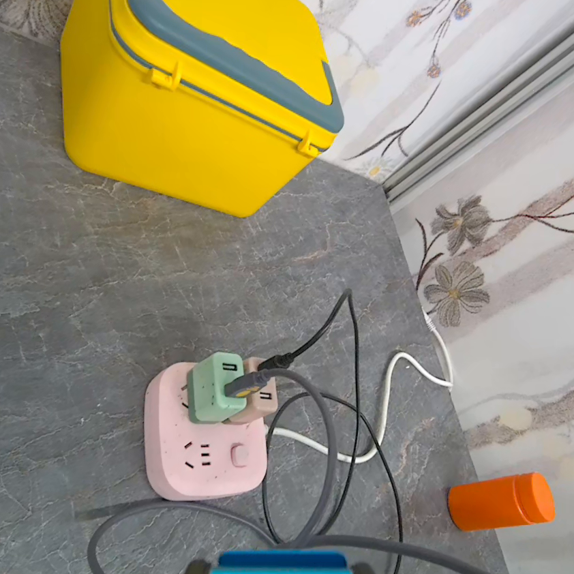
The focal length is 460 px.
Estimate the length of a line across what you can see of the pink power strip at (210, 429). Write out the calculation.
True span ≈ 10.3 cm
Opposite edges: (144, 432), (265, 428)
Span in pixels = √((265 - 144)² + (432 - 428)²) = 121 px
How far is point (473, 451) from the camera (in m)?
0.757
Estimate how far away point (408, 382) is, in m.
0.636
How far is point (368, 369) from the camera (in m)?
0.587
